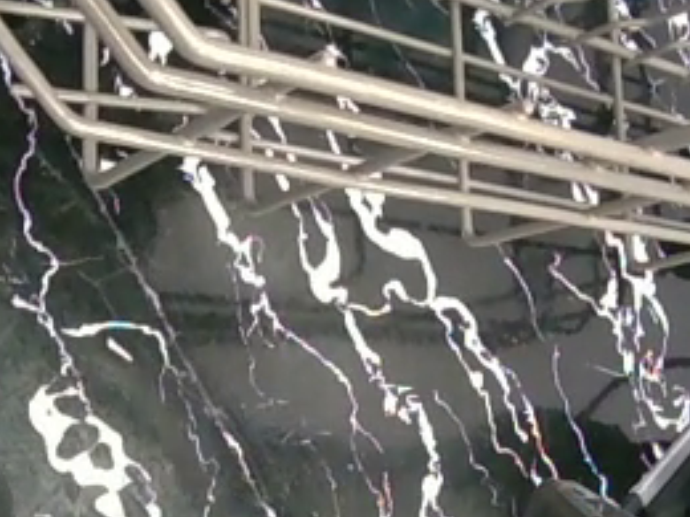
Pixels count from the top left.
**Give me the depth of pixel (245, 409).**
Looks like 384 millimetres.

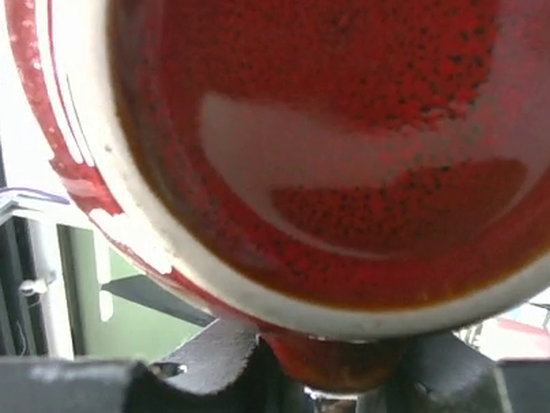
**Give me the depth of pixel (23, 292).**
Looks like 3050 millimetres.

